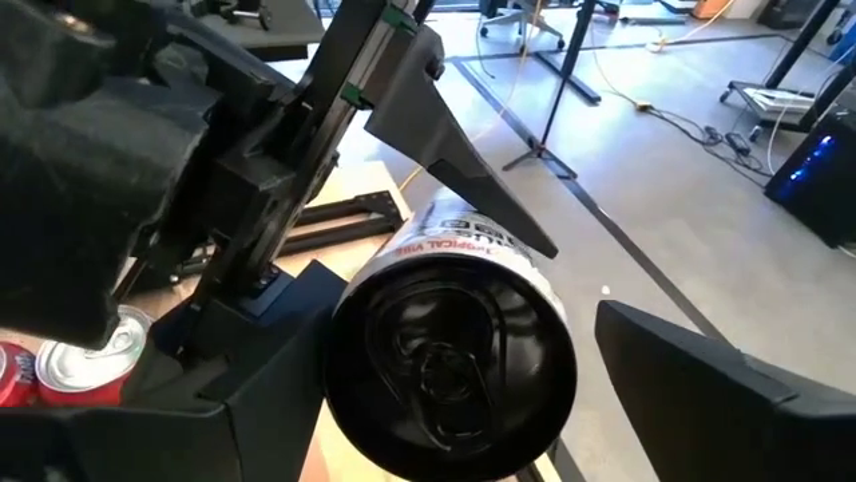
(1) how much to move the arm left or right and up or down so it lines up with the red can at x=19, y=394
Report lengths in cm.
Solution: left 23.4 cm, then down 10.2 cm
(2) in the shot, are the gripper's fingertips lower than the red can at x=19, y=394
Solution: no
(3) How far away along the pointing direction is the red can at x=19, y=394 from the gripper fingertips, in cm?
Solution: 9.0 cm
